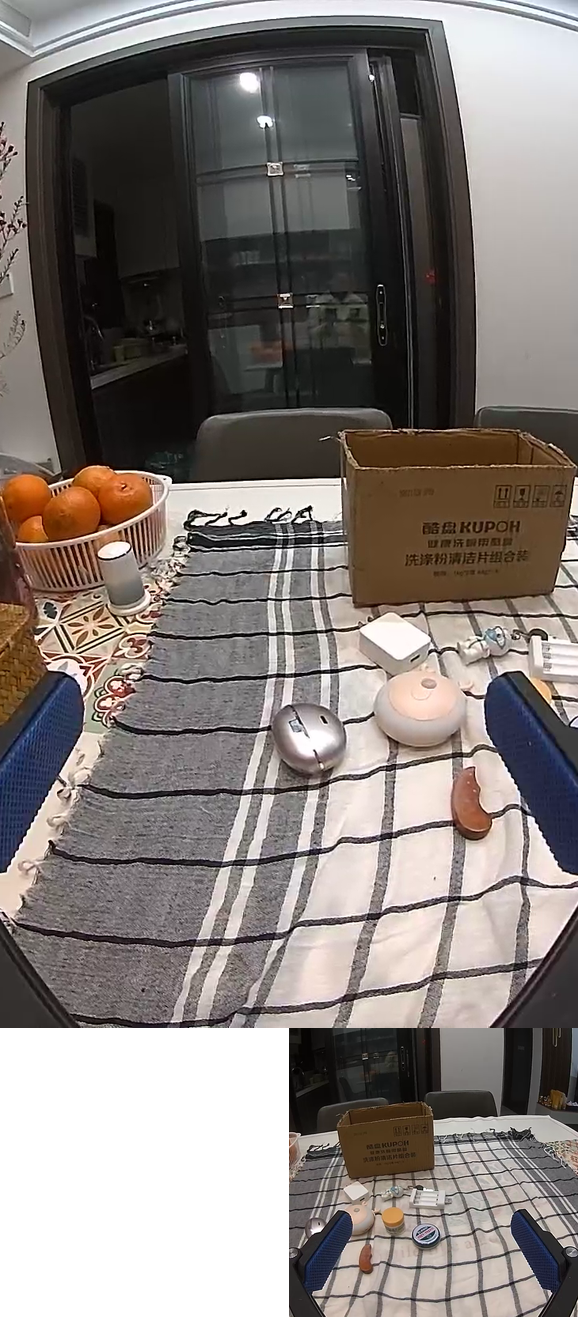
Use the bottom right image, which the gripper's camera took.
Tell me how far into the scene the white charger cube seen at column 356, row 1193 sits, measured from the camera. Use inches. 15.9 inches
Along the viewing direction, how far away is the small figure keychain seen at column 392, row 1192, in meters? 0.413 meters
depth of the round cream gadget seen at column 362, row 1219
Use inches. 13.0 inches
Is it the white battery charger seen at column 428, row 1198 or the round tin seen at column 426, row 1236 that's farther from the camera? The white battery charger
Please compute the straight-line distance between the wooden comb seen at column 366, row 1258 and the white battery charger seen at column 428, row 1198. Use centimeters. 18.9 centimeters
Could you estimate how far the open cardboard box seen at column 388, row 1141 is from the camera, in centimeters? 44.7 centimeters
